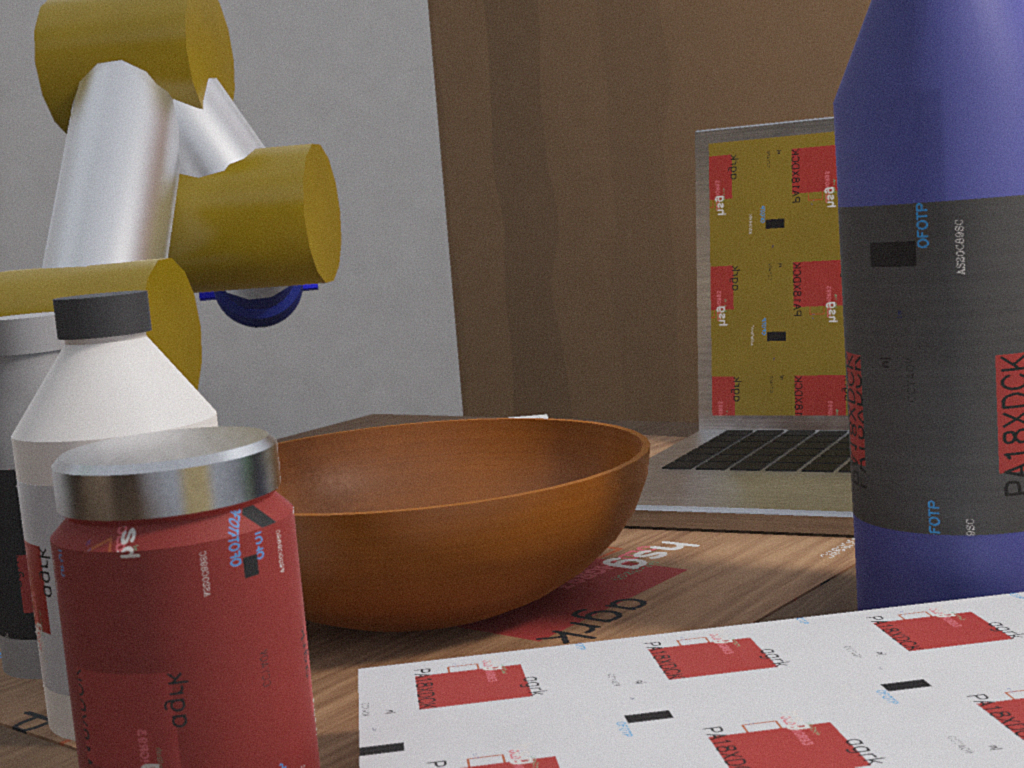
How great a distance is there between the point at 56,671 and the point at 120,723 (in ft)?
0.394

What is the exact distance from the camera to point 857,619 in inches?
16.72

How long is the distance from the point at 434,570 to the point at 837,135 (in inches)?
8.05

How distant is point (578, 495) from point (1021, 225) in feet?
0.570

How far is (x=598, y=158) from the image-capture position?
1.116 metres

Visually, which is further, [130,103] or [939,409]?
[130,103]

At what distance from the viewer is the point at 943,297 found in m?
0.441

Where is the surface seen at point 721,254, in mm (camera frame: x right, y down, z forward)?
(129, -80, 836)

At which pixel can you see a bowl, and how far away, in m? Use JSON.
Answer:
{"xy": [456, 541], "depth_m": 0.466}

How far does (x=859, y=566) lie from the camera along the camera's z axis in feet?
1.597

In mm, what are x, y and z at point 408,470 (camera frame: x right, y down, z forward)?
(-49, 41, 646)

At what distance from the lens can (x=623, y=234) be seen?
111.3cm

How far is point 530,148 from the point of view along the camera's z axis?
115.1 cm

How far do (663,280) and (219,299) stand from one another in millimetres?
355

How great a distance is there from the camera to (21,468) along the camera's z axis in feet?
1.419

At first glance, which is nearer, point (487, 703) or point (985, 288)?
point (487, 703)

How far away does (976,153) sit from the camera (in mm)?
432

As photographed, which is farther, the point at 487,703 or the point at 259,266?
the point at 259,266
